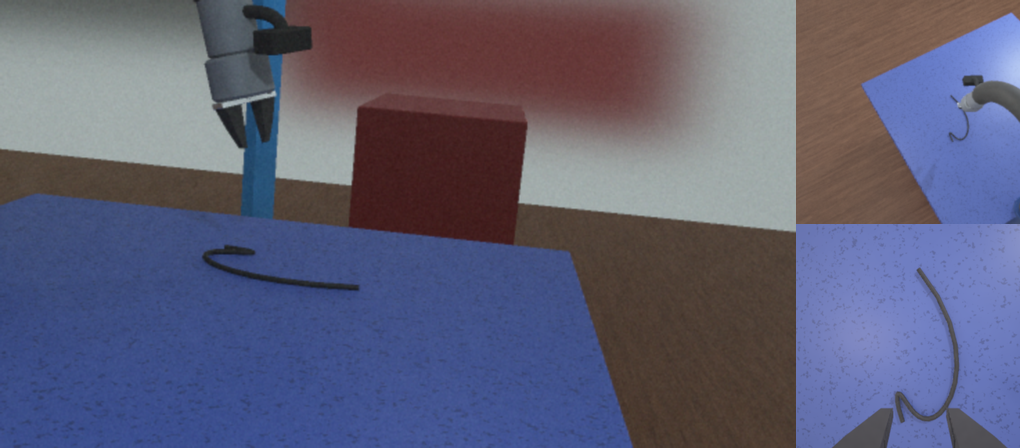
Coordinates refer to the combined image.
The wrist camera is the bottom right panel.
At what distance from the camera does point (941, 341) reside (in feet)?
0.761

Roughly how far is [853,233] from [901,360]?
195 millimetres

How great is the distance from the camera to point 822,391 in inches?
10.45

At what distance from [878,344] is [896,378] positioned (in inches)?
2.09

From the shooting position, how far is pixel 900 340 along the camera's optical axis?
0.797 feet

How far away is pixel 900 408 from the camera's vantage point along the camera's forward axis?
9.35 inches

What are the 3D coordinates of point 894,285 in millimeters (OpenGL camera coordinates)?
(-18, 69, -245)

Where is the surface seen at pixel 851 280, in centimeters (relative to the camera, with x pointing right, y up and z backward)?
(-8.1, 7.9, -25.8)

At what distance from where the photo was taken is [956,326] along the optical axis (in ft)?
0.749

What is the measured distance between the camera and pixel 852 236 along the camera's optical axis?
25.8cm

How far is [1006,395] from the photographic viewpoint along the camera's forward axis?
0.216 m

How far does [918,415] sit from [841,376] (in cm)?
12.0

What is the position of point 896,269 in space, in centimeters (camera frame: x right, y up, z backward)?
(-1.5, 9.2, -24.5)

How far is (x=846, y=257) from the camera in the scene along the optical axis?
10.22 inches

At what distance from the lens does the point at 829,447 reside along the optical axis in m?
0.262
